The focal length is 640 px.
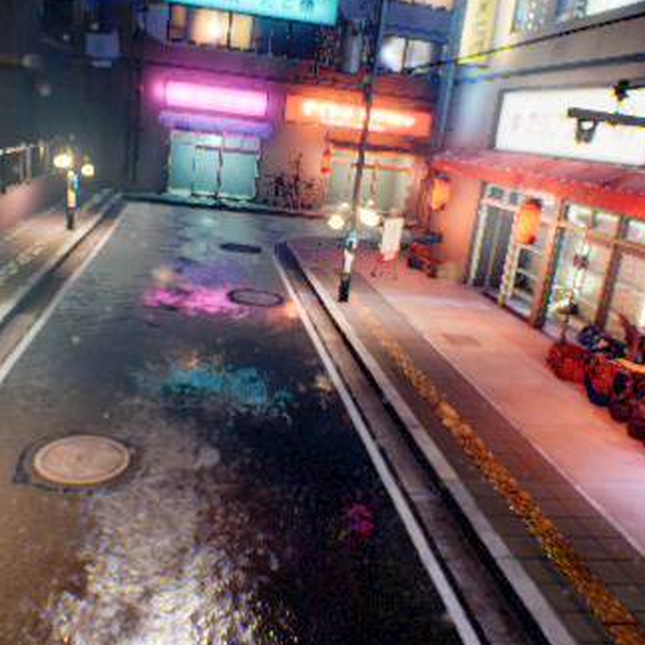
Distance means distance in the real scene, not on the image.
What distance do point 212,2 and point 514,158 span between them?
708 inches

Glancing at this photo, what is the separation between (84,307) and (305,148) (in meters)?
19.5

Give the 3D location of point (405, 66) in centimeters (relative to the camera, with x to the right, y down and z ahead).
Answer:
(387, -1231, 2986)

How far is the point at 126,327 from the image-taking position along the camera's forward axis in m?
11.8

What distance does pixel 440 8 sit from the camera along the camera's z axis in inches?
1155

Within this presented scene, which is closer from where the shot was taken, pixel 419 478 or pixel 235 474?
pixel 235 474

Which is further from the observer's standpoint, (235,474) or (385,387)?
(385,387)

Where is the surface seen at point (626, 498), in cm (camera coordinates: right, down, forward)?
(357, 205, 798)

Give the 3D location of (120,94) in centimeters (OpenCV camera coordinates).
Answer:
(-911, -1027, 2734)

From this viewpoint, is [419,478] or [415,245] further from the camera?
[415,245]

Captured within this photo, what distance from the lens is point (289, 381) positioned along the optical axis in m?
10.5

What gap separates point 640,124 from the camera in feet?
17.6

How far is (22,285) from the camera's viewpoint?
12659 millimetres

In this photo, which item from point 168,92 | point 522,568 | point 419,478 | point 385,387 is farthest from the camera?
point 168,92

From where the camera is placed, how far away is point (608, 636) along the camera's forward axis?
5.69 m

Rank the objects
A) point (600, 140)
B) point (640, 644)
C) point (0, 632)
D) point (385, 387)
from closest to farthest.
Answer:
point (0, 632)
point (640, 644)
point (385, 387)
point (600, 140)

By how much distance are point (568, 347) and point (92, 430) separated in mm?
8822

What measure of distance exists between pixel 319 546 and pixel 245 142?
2842cm

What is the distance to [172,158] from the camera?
3174 centimetres

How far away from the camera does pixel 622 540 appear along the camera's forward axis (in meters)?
7.11

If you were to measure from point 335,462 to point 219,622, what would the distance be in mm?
3023

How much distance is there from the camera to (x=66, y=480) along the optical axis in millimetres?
6926

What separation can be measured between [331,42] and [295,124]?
4.11m
